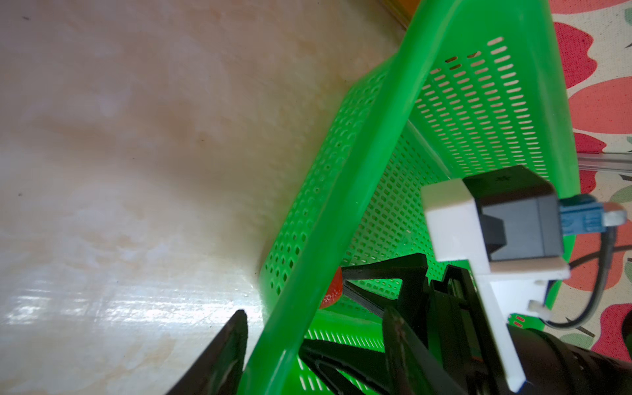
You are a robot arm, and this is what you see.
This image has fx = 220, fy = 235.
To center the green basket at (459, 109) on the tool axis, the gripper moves twelve centimetres to the right and six centimetres up.
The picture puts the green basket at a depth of eighteen centimetres.
